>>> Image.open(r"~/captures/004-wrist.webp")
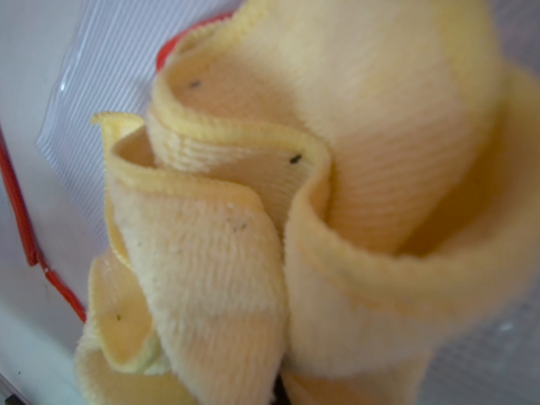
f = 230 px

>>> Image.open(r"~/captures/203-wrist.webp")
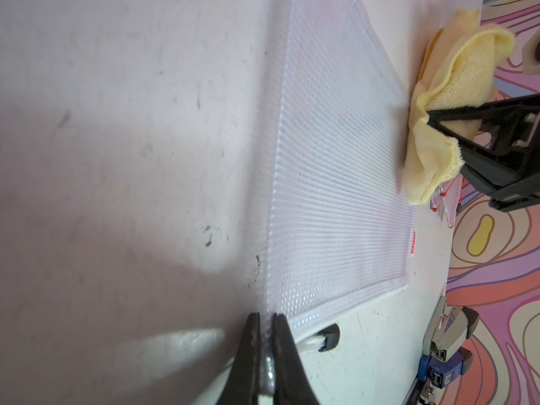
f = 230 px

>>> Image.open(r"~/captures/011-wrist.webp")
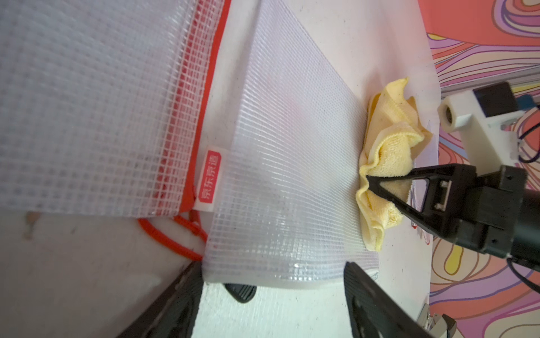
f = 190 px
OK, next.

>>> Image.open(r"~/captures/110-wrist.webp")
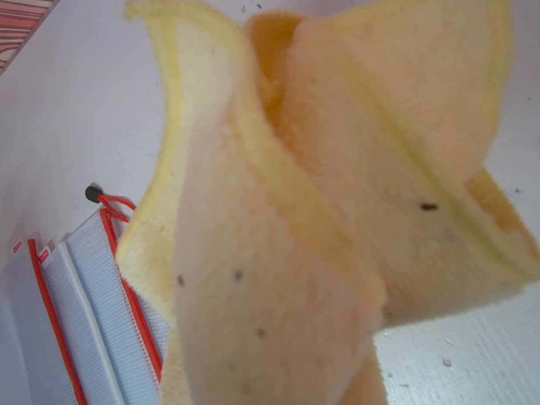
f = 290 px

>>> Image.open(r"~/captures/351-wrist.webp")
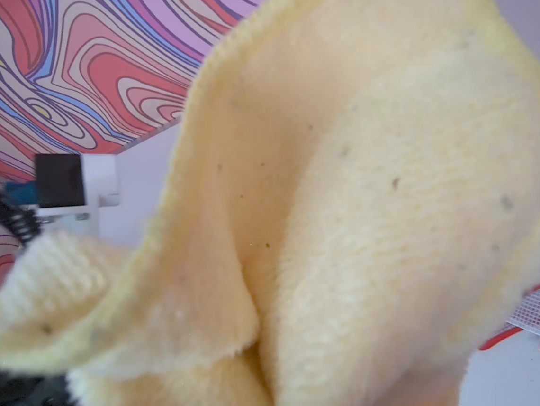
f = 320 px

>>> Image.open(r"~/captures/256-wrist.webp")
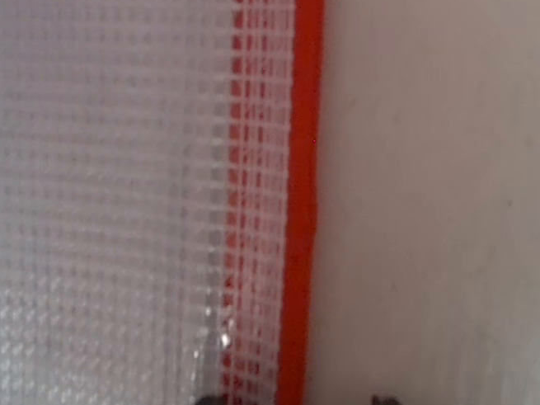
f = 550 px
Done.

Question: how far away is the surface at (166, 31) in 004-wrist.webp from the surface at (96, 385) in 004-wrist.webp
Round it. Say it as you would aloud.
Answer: Thirteen centimetres

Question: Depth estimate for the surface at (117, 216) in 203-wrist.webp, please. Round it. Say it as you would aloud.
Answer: Six centimetres

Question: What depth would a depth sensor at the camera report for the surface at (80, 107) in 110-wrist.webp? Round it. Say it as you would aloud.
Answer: Thirty-two centimetres

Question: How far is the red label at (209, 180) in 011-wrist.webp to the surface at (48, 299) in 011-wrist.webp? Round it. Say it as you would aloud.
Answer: Seven centimetres

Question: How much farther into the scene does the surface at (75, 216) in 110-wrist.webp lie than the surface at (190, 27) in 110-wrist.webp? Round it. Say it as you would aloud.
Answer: Twenty-five centimetres

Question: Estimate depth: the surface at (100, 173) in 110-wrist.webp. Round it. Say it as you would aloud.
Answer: Thirty-one centimetres

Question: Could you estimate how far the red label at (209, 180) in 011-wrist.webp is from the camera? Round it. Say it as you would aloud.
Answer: Ten centimetres

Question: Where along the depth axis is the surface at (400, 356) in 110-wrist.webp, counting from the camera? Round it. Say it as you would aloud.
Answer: Nineteen centimetres

